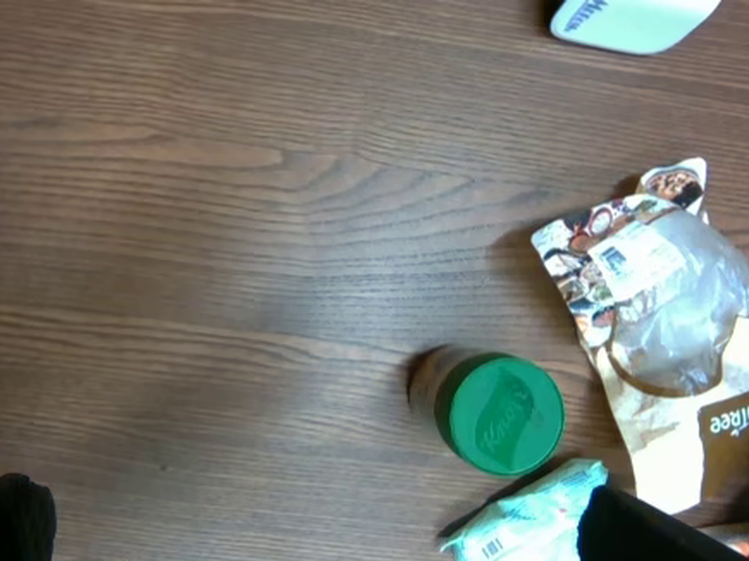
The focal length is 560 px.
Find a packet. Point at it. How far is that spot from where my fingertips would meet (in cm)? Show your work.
Where the fingertips would meet: at (307, 509), depth: about 9.5 cm
Packet: at (686, 336), depth: about 35.9 cm
Ahead = object depth - fingertip depth = 35.9 - 9.5 = 26.4 cm
Right of the fingertips: about 24.2 cm
Down from the fingertips: about -1.8 cm
Straight-line distance = sqrt(ahead^2 + right^2 + down^2) = sqrt(26.4^2 + 24.2^2 + (-1.8)^2) = 35.9 cm
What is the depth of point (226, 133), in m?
0.369
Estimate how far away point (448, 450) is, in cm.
38.6
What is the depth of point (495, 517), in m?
0.372
